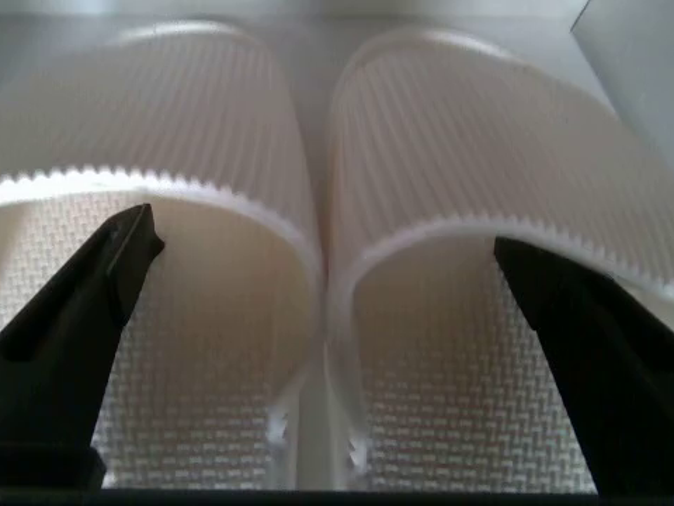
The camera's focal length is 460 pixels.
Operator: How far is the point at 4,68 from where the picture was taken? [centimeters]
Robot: 16.9
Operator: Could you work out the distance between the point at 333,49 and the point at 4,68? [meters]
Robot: 0.132
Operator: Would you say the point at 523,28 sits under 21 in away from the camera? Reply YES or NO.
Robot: YES
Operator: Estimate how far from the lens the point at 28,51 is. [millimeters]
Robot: 175
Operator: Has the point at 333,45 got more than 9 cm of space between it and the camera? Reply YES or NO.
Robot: YES
